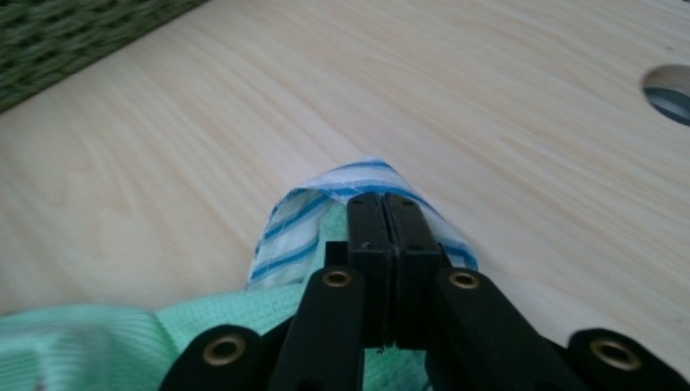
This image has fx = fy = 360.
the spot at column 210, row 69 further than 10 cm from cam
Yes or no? Yes
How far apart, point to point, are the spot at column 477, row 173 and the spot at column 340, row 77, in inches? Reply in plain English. A string stretched from the spot at column 477, row 173 to the spot at column 340, row 77 would measure 3.9 in.
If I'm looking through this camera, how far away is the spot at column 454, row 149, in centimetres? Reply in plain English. Measured from the camera, the spot at column 454, row 149 is 18.6 cm away.
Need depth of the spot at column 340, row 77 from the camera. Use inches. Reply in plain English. The camera is separated from the spot at column 340, row 77 by 8.5 in.
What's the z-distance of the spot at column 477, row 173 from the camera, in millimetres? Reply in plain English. In this image, the depth of the spot at column 477, row 173 is roughly 178 mm.
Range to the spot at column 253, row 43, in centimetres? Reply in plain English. The spot at column 253, row 43 appears at a camera distance of 23.6 cm.
